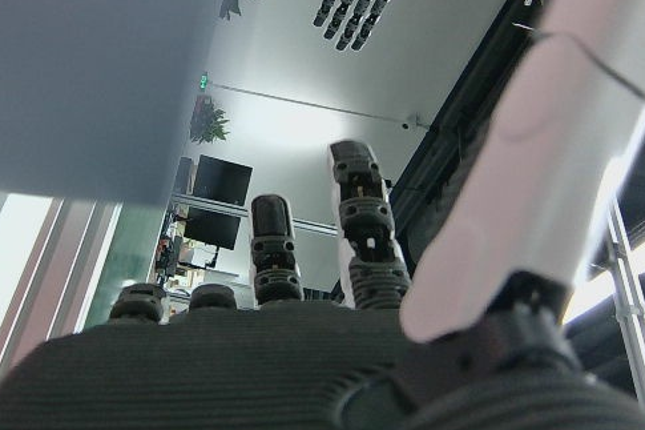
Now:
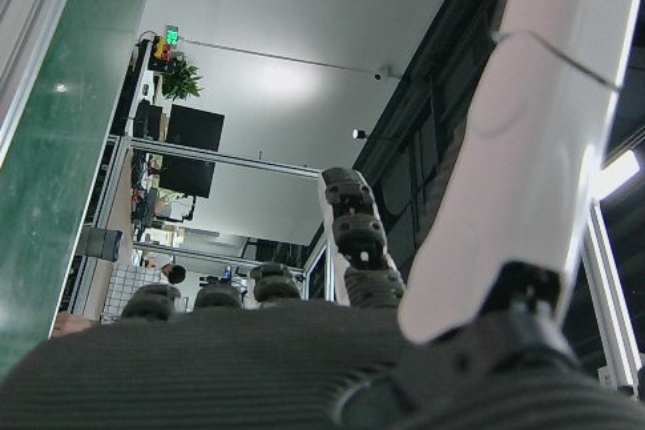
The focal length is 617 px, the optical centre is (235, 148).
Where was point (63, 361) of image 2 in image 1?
on the gripper
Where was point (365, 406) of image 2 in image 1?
on the gripper
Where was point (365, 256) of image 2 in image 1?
on the gripper
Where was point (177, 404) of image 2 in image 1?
on the gripper
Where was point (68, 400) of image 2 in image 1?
on the gripper
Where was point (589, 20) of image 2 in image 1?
moved
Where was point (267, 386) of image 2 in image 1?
on the gripper
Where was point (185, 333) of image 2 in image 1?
on the gripper
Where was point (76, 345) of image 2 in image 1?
on the gripper
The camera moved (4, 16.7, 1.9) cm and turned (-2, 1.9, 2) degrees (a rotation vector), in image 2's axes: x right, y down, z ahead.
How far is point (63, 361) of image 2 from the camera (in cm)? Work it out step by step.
In image 1: it moves with the camera, so can't triangulate
Depth by eye ≈ 8.1 cm
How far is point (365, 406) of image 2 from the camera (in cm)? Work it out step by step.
In image 1: it moves with the camera, so can't triangulate
Depth by eye ≈ 7.1 cm
